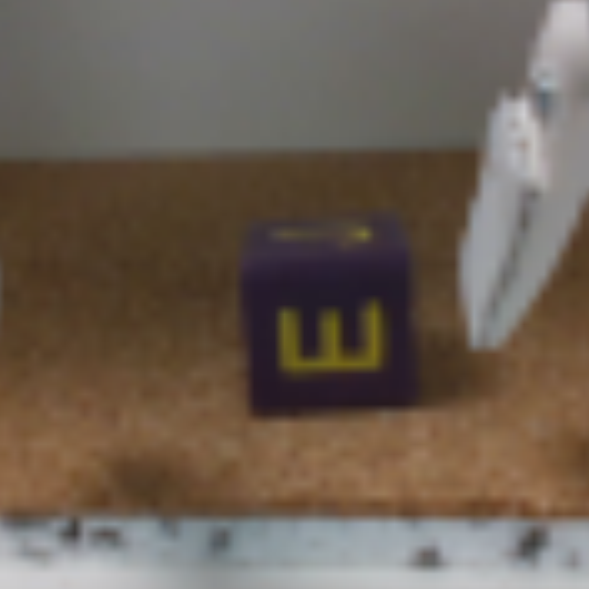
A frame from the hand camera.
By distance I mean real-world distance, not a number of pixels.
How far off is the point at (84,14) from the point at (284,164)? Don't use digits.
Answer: one hundred seventeen millimetres
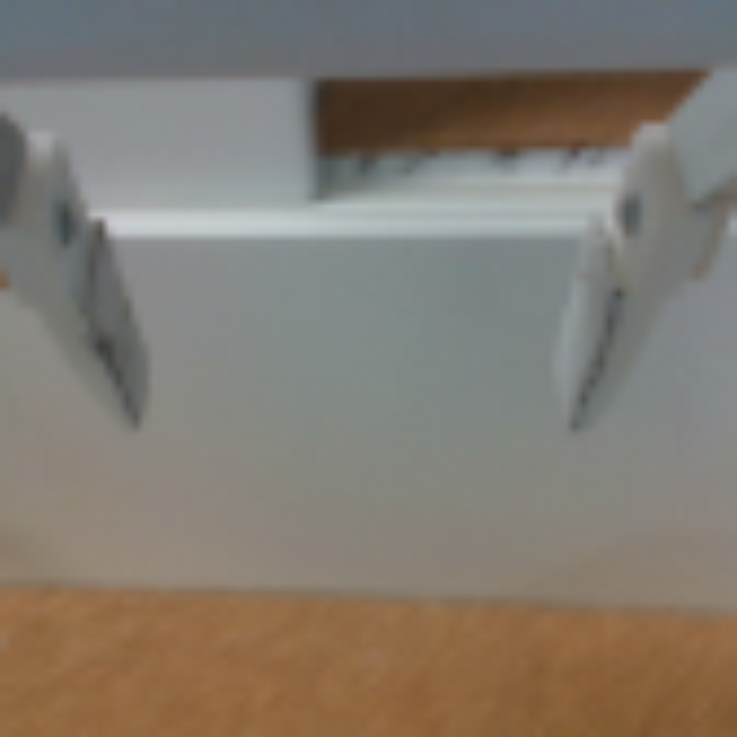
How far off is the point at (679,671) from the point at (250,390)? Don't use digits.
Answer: two hundred eighty-three millimetres
